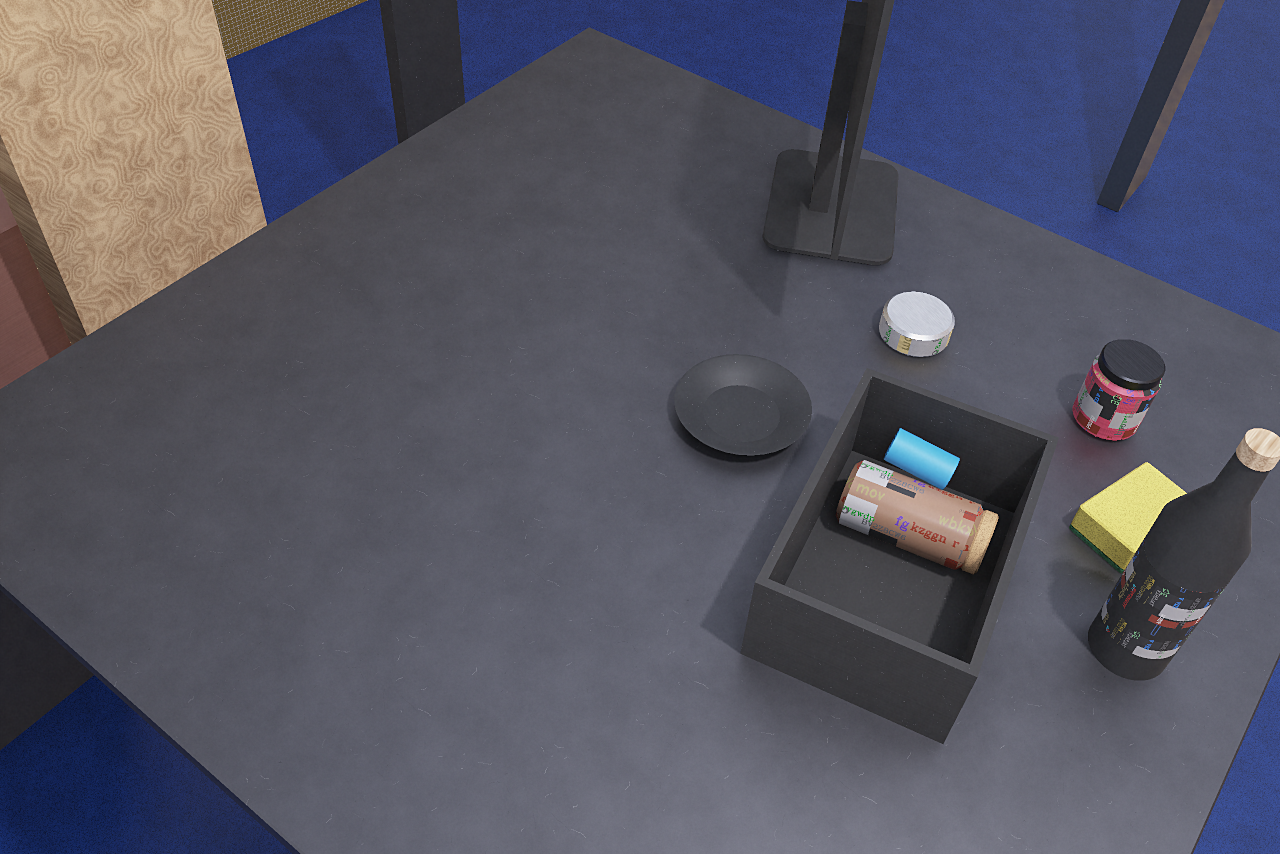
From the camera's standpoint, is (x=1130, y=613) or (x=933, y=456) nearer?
(x=1130, y=613)

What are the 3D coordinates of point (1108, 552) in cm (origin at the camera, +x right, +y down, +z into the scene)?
(47.8, 12.8, 118.5)

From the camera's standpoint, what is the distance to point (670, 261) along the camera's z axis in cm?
148.1

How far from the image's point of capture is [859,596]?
45.22 inches

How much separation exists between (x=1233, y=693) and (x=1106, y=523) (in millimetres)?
195

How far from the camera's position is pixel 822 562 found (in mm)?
1174

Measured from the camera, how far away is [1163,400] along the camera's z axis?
1.352 m

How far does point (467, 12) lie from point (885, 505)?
8.436 feet

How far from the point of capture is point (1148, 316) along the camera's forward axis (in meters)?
1.449

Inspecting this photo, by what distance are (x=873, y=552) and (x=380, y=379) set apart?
0.580 m

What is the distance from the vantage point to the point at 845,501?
1.160 m

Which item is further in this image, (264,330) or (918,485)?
(264,330)

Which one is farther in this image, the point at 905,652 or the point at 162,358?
the point at 162,358

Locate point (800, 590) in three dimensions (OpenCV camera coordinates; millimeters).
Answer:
(159, 162, 1150)

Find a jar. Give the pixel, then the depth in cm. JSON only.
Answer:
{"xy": [916, 517], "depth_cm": 113.9}

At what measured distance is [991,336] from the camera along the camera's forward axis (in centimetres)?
141.3

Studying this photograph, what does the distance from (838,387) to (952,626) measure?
0.330m

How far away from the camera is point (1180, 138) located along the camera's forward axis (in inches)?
118.30

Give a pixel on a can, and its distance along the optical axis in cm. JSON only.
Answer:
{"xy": [916, 324], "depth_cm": 137.0}
